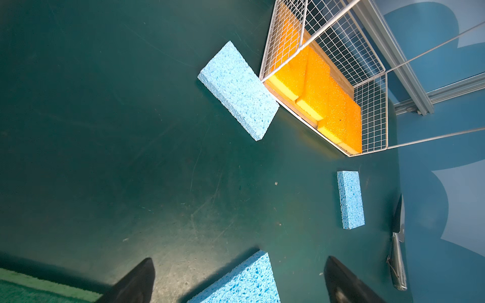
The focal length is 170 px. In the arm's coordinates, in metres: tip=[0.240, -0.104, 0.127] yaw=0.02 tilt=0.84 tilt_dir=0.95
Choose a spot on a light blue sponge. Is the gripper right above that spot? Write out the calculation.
Light blue sponge: at (228, 76)
Going straight down, the gripper lands at: (182, 225)
Gap right in the image ~ 0.046 m
Gap up in the image ~ 0.178 m
Image right, in the arm's axes = (cos(yaw), sin(yaw)) = (cos(0.02), sin(0.02)) = (1.000, 0.020)
Image up, in the arm's axes = (-sin(yaw), cos(yaw)) = (-0.020, 1.000)
Move = gap right * image right + gap up * image up = 0.046 * (1.000, 0.020) + 0.178 * (-0.020, 1.000) = (0.042, 0.179) m
New position = tip + move = (0.240, -0.104) + (0.042, 0.179) = (0.282, 0.075) m
Length of the move = sqrt(0.042**2 + 0.179**2) = 0.184 m
Lined up (within 0.02 m)? 0.184 >= 0.02, so no
